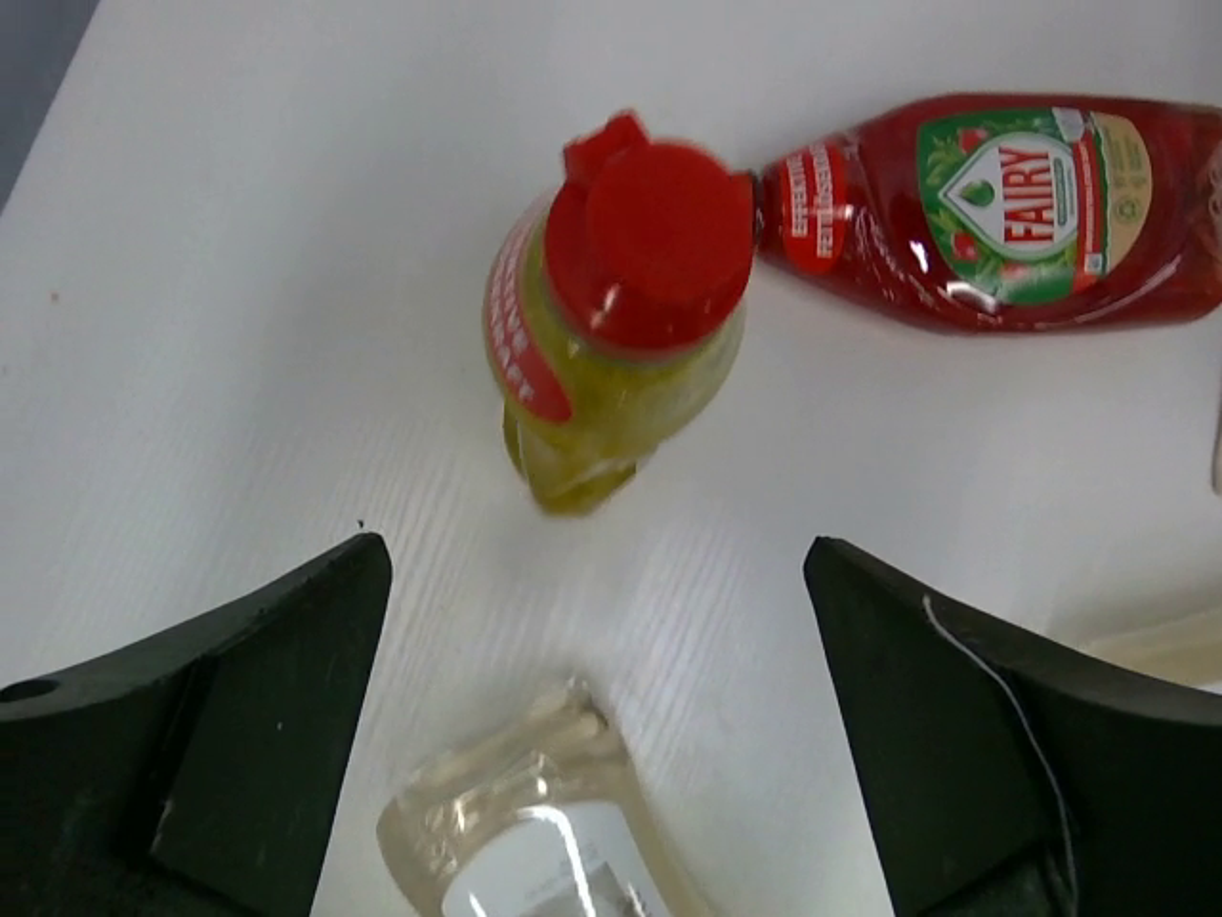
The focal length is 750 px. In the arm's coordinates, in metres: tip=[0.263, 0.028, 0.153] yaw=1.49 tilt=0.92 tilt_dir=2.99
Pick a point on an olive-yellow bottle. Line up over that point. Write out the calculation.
Olive-yellow bottle: at (611, 325)
Spot straight below the gripper: (575, 532)
Error right in the image ≈ -0.003 m
Error up in the image ≈ 0.035 m
Image right, in the arm's axes = (cos(yaw), sin(yaw)) = (cos(1.49), sin(1.49)) = (0.081, 0.997)
Image up, in the arm's axes = (-sin(yaw), cos(yaw)) = (-0.997, 0.081)
Move = error right × image right + error up × image up = -0.003 × (0.081, 0.997) + 0.035 × (-0.997, 0.081) = (-0.035, 0.000) m
Goal = tip + move = (0.263, 0.028) + (-0.035, 0.000) = (0.228, 0.028) m
Distance to move = √((-0.035)² + 0.000²) = 0.035 m
Lined up before moving (within 0.02 m)? 0.035 ≥ 0.02, so no
